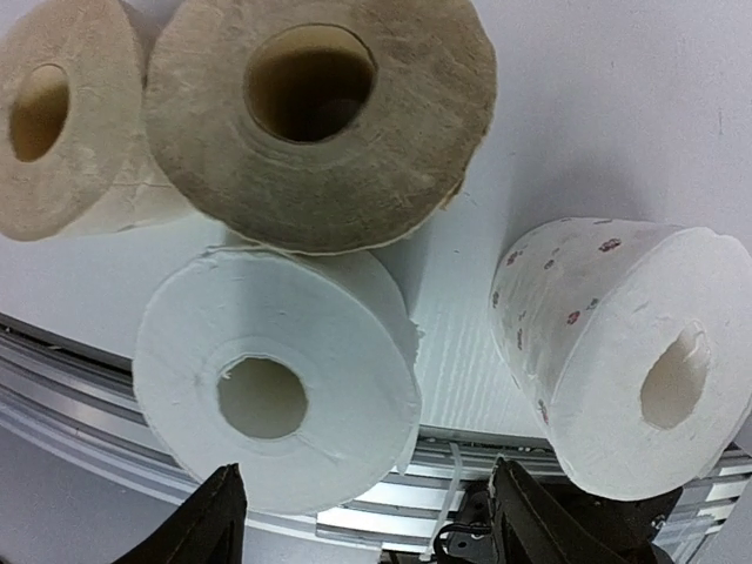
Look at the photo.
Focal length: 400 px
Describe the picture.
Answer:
Two brown paper rolls and two white ones sit on a white surface, with black gripper fingers at the bottom edge.
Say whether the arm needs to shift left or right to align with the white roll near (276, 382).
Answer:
Left.
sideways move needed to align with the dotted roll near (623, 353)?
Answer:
Right by 8.7 cm.
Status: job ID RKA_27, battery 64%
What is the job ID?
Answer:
The job ID is RKA_27.
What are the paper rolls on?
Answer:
They are on a white surface.
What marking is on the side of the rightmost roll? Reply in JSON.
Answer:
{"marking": "small reddish prints"}
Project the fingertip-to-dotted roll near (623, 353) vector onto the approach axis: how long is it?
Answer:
3.2 cm.
